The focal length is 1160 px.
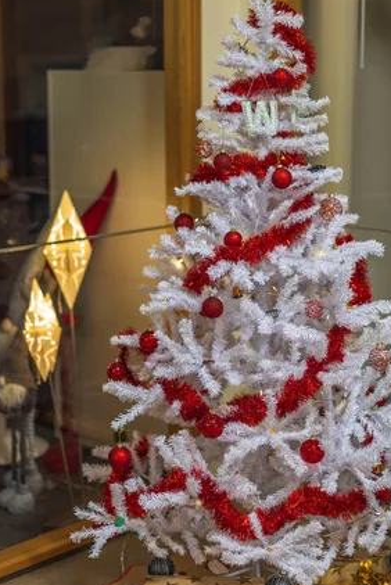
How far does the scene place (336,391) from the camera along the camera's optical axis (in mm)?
3615

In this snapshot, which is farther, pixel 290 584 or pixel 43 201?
pixel 43 201

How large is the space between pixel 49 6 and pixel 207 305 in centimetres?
131

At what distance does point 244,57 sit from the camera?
136 inches

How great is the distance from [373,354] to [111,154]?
132 centimetres

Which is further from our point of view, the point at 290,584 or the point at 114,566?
the point at 114,566

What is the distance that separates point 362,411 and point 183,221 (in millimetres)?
810

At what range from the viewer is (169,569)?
11.5ft

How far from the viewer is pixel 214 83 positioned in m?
3.53

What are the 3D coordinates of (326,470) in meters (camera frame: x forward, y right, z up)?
(3.52, 0.40, -0.54)

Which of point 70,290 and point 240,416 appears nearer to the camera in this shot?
point 240,416

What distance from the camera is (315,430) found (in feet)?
11.4

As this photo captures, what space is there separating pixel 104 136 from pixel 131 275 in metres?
0.53

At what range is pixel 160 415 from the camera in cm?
363

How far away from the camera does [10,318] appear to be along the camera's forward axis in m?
4.04

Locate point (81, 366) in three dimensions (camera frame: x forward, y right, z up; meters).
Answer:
(4.32, -0.42, -0.28)

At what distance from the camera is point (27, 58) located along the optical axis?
398 cm

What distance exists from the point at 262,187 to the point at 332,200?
218 mm

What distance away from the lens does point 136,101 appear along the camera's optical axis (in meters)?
4.35

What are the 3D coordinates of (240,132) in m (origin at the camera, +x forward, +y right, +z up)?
(3.52, 0.14, 0.49)

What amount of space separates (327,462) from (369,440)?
0.19 m
